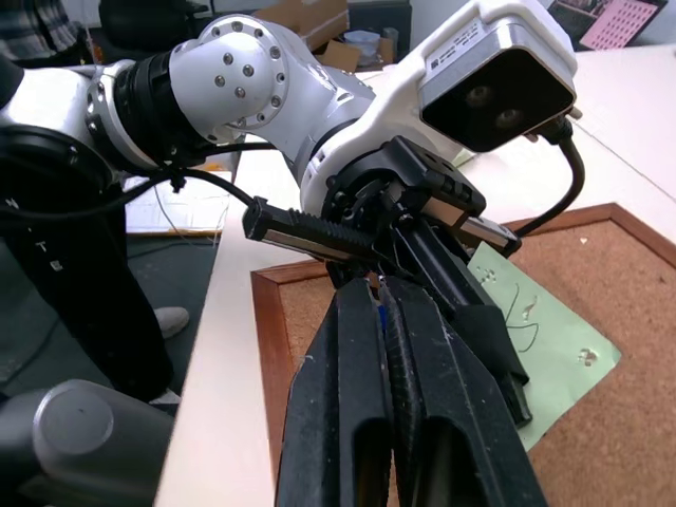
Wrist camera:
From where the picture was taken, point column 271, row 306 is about 0.26 m away.
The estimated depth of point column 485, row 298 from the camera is 0.12 m.
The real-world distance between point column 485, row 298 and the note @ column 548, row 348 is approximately 0.02 m.
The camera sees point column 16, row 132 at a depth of 0.22 m.
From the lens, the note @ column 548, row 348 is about 0.11 m away.
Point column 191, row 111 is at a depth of 0.22 m.
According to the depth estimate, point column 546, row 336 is 0.11 m from the camera.
